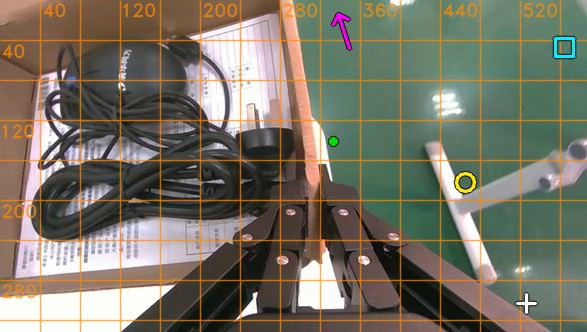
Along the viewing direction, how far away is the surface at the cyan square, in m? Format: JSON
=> {"value_m": 1.35}
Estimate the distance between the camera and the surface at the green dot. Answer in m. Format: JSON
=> {"value_m": 1.18}
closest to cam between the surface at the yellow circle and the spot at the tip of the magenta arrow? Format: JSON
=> {"value": "surface at the yellow circle"}
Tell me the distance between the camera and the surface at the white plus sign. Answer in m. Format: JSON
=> {"value_m": 1.01}
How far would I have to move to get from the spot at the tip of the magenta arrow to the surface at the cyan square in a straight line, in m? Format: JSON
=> {"value_m": 1.03}
